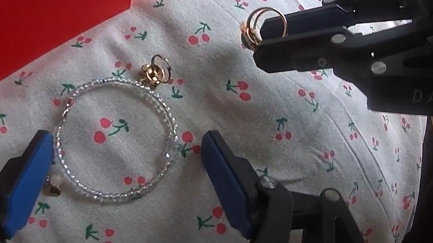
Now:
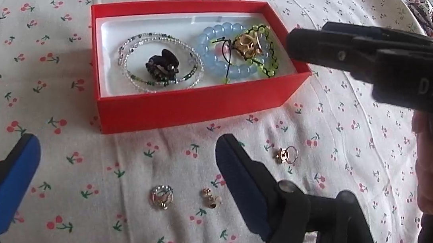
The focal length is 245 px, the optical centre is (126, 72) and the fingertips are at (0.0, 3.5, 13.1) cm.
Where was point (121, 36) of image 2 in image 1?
out of view
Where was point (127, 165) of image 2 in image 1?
out of view
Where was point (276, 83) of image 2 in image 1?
out of view
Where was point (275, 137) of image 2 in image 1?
[129, 53]
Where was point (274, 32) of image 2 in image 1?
out of view
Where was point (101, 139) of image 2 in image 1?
out of view
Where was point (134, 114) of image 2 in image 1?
out of view
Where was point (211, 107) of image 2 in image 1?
[1, 46]
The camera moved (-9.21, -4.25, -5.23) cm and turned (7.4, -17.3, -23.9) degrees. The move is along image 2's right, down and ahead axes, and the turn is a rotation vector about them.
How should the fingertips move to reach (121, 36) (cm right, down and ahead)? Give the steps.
Same point in image 1: out of view, so can't triangulate
Estimated depth ≈ 20.5 cm
Right of the camera = (x - centre x) × depth / focal length = (121 - 126) × 20.5 / 245 = -0.4 cm
Down from the camera = (y - centre y) × depth / focal length = (36 - 72) × 20.5 / 245 = -3.0 cm
From the fingertips = (right, down, depth) - fingertips = (-0.4, -3.0, 20.5) - (0.0, 3.5, 13.1) = (-0.4, -6.5, 7.4) cm
Between the fingers? no
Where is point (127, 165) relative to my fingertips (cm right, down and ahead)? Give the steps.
Same point in image 1: out of view, so can't triangulate
Estimated depth ≈ 17.3 cm
Right of the camera ≈ 0.1 cm
Down from the camera ≈ 6.9 cm
From the fingertips = (right, down, depth) - fingertips = (0.1, 6.9, 17.3) - (0.0, 3.5, 13.1) = (0.1, 3.4, 4.2) cm
Between the fingers? no
